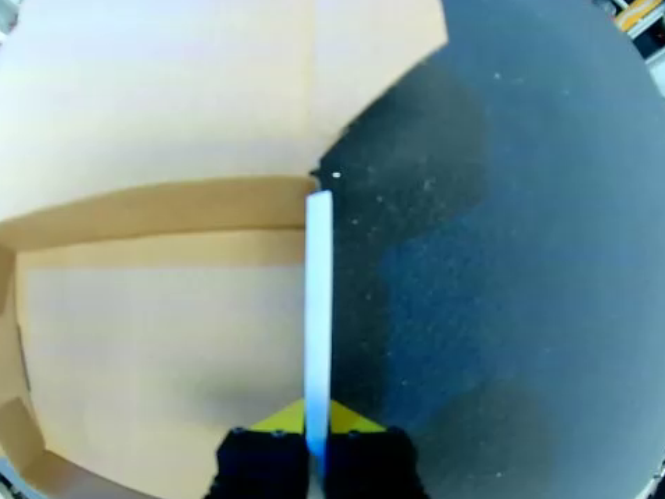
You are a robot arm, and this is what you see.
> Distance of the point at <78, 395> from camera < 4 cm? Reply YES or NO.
NO.
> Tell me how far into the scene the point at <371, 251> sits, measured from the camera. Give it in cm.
10.9 cm.
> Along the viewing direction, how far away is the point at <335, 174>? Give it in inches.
4.4 in.
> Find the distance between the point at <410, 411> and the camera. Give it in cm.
10.2 cm.
